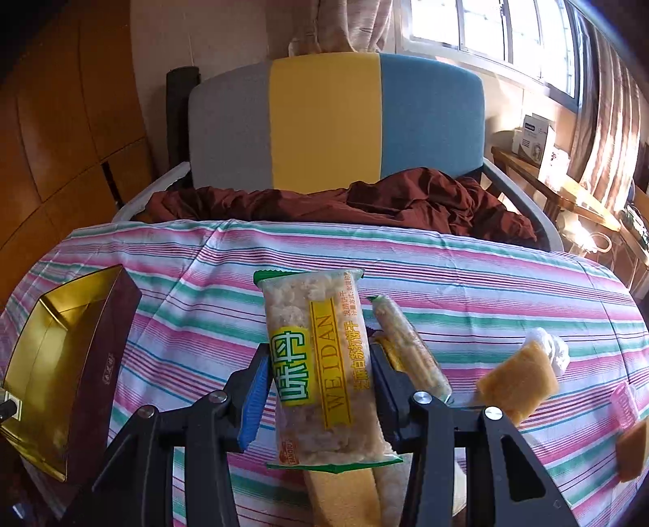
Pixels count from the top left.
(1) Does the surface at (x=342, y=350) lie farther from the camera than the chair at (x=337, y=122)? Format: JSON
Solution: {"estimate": false}
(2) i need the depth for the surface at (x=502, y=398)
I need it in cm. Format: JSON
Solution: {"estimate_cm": 14.2}
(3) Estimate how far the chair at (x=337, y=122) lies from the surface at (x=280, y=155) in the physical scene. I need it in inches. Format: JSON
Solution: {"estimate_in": 9.1}
